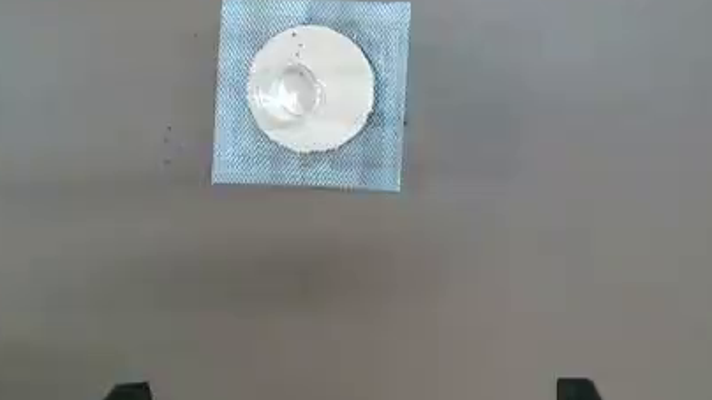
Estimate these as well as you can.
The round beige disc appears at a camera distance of 443 millimeters.
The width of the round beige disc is 83 millimeters.
